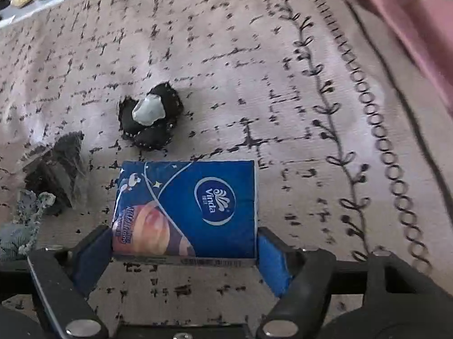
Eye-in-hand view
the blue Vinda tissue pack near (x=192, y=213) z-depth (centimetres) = 13.7
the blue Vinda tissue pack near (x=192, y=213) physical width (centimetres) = 6.2
